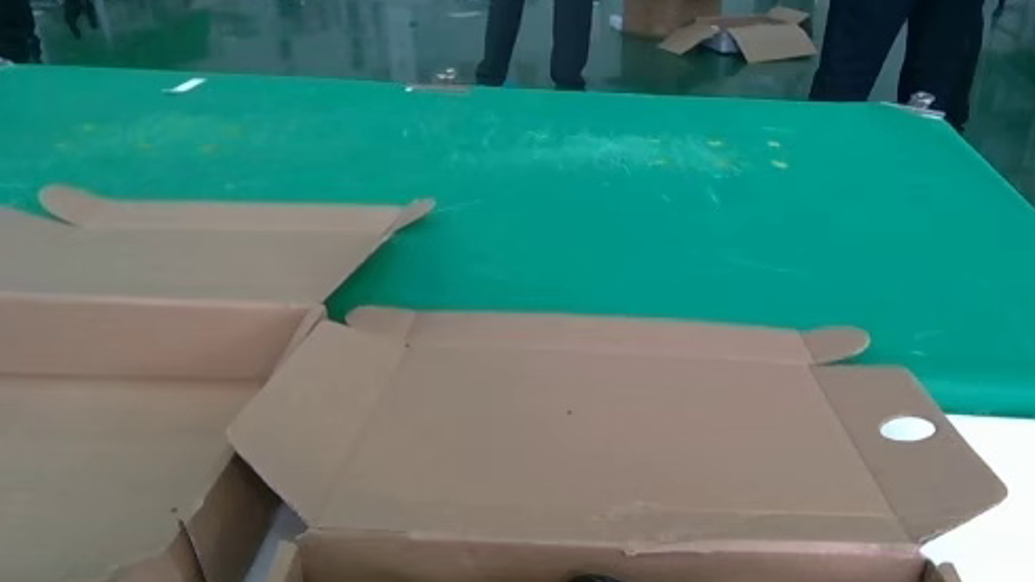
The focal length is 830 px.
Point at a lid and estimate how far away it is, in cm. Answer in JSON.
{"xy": [631, 434], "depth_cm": 38.6}
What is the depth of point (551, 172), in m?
0.736
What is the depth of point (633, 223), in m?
0.644
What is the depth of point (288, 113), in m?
0.877
